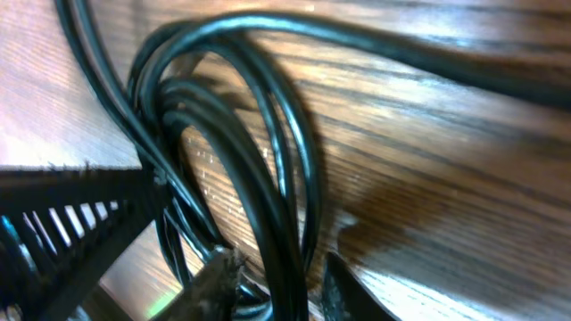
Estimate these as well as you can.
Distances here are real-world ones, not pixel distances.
(1) What's the as-the-crow-flies distance from point (67,18) to point (229,166)?
Solution: roughly 12.3 centimetres
(2) Ranking point (386,300) and point (67,18) by distance from the camera, which comes out farther?
Solution: I think point (67,18).
(3) What is the direct line distance between point (370,270) and point (216,86)?
Solution: They're about 8.1 centimetres apart.
(4) How far off is point (280,151) from whoever took this picture?
Solution: The camera is 9.0 centimetres from point (280,151).
(5) Where along the depth axis is point (370,270), counting from the camera?
Solution: Roughly 9.4 centimetres from the viewpoint.
(6) Depth to point (229,166), please.
Solution: Depth: 9.7 centimetres.
